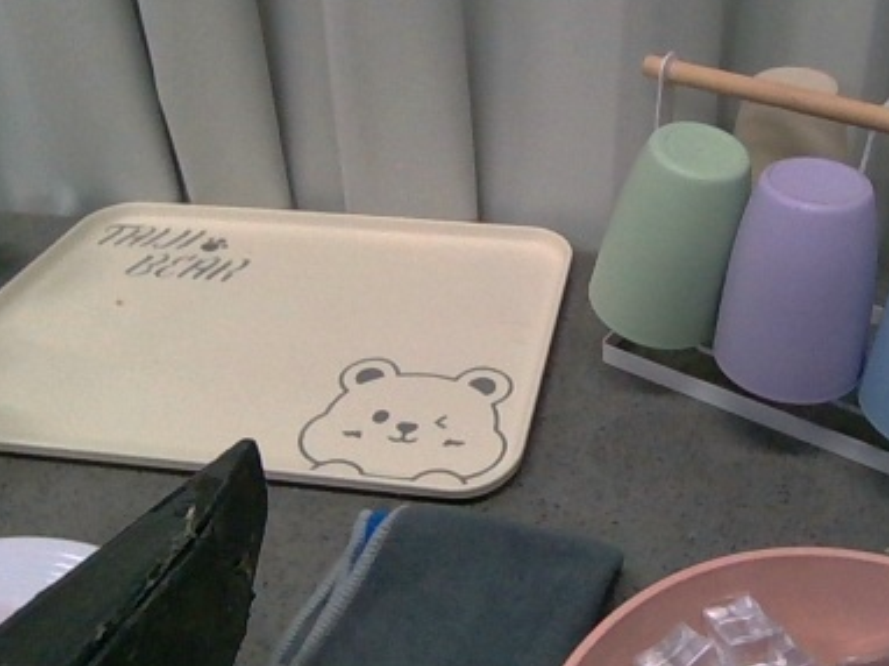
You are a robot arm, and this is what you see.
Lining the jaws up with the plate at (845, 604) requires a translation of 96 millimetres right and 200 millimetres down.
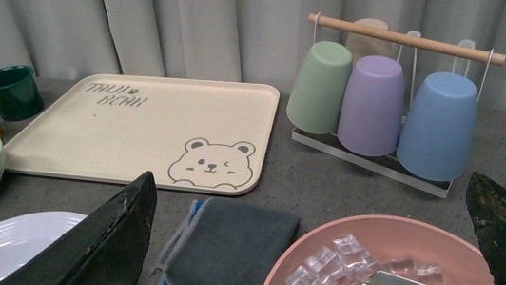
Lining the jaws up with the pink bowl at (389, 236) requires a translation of 93 millimetres right and 199 millimetres down.
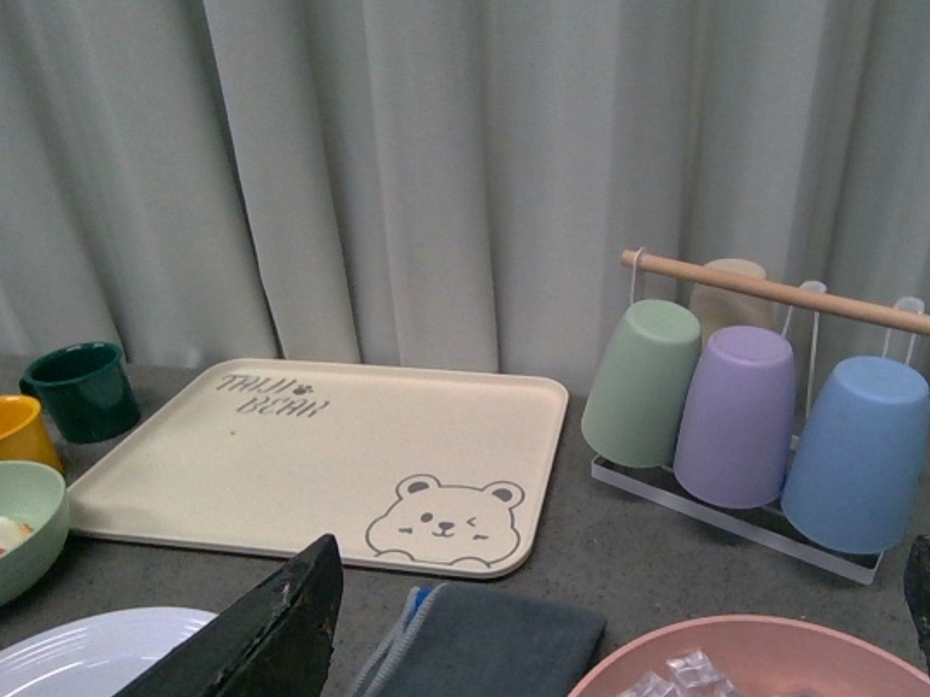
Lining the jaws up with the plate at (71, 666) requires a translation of 287 millimetres left and 262 millimetres down.
